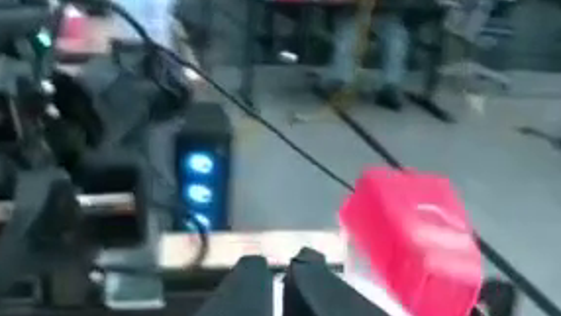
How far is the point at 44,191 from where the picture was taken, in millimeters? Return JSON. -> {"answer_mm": 341}
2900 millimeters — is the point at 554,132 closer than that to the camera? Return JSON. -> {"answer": false}
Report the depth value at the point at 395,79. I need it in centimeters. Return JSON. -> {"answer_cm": 467.2}
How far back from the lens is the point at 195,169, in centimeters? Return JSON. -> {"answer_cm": 230.9}
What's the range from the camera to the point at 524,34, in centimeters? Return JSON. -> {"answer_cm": 497.0}
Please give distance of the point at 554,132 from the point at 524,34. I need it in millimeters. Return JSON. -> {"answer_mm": 947}
